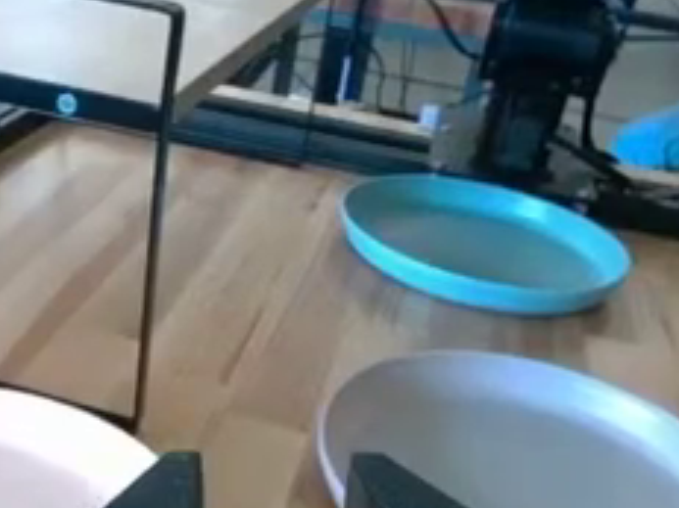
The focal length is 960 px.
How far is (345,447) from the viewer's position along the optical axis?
0.418m

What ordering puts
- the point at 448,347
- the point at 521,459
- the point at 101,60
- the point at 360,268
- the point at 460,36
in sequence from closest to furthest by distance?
the point at 101,60, the point at 521,459, the point at 448,347, the point at 360,268, the point at 460,36

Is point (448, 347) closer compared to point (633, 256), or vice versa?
point (448, 347)

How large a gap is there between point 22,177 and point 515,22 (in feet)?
1.190

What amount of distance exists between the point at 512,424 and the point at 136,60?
0.244 meters

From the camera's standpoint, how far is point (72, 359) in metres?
0.444

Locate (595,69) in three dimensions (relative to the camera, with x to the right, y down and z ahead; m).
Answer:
(0.177, -0.129, 0.720)

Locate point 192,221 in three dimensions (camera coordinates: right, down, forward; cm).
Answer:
(-9.8, -2.1, 62.5)

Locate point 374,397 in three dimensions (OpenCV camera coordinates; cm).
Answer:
(1.5, 6.9, 45.6)

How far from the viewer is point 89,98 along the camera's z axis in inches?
13.23

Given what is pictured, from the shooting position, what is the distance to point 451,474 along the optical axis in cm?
42.0

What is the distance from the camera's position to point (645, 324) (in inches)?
23.83

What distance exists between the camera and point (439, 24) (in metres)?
1.786

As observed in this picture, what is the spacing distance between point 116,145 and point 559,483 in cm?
45.2

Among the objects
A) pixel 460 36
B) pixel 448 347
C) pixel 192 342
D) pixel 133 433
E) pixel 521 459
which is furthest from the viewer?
pixel 460 36

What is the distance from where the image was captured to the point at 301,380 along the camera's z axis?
1.535 feet

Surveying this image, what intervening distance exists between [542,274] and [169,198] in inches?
9.99

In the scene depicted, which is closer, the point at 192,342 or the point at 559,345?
the point at 192,342

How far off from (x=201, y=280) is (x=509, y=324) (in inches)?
7.11

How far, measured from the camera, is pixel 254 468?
0.394 meters

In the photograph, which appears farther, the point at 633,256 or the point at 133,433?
the point at 633,256

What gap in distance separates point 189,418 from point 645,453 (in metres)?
0.214

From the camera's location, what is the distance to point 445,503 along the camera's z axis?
9.0 cm
